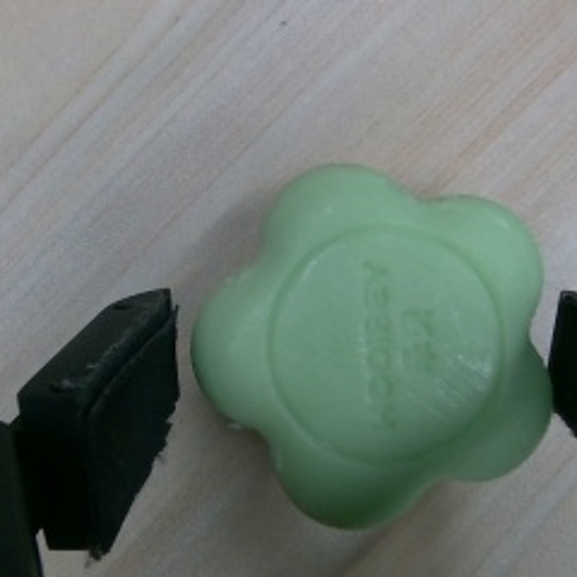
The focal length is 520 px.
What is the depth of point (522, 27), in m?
0.124
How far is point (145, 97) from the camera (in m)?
0.121
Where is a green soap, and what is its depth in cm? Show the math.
Location: (369, 359)
Endpoints: (277, 204), (501, 474)
Apparent size = √((501 - 277)² + (474 - 204)²) = 351 px
True size ≈ 5.9 cm
Distance from the camera = focal length × true size / apparent size = 520 × 5.9 / 351 = 8.7 cm
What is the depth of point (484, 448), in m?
0.086
